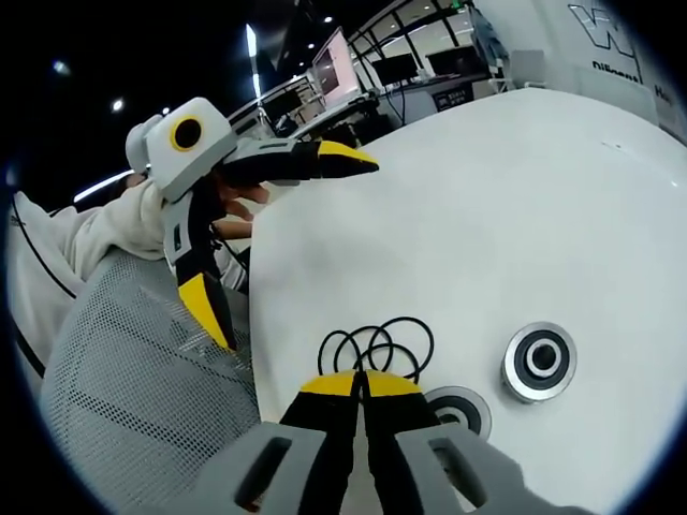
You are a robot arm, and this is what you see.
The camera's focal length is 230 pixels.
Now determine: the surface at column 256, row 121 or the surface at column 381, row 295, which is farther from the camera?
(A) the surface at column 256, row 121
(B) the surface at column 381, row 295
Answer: A
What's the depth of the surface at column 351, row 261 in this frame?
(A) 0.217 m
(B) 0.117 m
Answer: A
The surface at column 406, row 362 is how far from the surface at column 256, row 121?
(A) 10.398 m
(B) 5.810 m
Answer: B
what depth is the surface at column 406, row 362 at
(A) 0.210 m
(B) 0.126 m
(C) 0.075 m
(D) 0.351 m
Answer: B
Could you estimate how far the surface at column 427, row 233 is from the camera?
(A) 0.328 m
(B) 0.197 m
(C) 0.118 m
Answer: B
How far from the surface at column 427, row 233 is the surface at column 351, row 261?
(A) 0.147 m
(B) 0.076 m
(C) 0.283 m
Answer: B
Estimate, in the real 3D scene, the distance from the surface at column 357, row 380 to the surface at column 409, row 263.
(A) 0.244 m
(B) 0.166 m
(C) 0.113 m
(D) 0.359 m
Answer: C
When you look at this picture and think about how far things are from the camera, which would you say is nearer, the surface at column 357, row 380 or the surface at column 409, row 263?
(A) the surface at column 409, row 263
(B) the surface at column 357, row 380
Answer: B
